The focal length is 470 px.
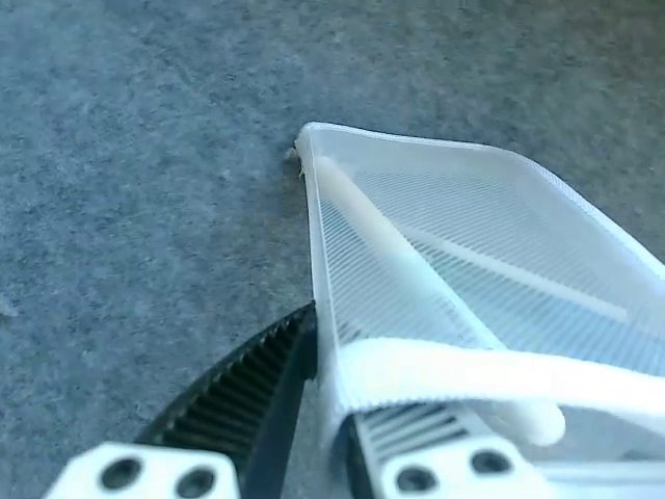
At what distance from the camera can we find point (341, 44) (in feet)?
0.964

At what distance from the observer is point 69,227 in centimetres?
25.4

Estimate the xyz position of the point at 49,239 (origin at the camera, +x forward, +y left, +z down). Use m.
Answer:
(0.252, 0.151, -0.005)

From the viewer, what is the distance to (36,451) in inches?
9.08

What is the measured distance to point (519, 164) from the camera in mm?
282

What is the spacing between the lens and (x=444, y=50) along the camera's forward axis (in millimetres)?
300

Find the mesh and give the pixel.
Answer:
(488,261)

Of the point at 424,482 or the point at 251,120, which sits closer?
the point at 424,482

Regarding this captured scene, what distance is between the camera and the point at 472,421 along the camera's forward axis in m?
0.090

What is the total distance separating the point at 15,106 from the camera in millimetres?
265

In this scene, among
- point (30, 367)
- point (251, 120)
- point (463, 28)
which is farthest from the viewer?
point (463, 28)

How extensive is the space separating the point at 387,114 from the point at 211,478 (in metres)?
0.249

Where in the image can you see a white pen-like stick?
[416, 282]

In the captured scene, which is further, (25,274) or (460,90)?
(460,90)

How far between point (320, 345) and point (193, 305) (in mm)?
147

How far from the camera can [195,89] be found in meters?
0.278

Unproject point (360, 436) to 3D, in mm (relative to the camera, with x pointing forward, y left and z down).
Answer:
(88, -5, 35)

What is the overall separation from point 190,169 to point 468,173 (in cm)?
15.8

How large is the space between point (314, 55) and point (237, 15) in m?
0.053
